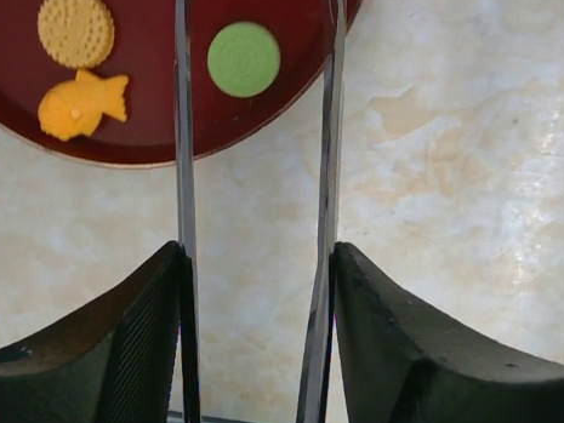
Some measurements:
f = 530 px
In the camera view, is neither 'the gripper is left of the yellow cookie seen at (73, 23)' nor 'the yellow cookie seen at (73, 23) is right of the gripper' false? no
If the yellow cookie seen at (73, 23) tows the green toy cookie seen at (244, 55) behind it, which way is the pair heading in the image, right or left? left
